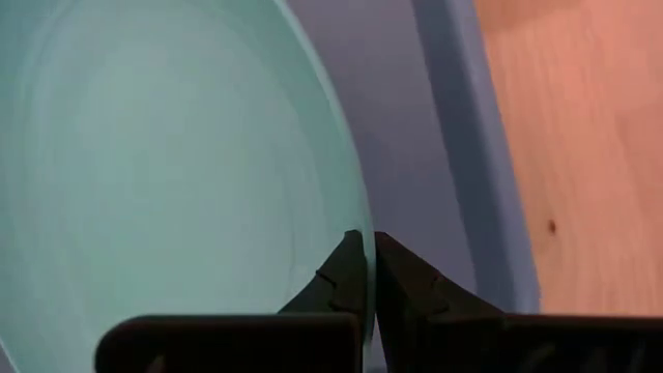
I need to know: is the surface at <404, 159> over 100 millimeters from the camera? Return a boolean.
true
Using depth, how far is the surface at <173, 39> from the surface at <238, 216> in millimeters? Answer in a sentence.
It comes to 74 millimeters.
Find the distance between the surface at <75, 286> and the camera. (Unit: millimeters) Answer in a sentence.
It's roughly 162 millimeters from the lens.
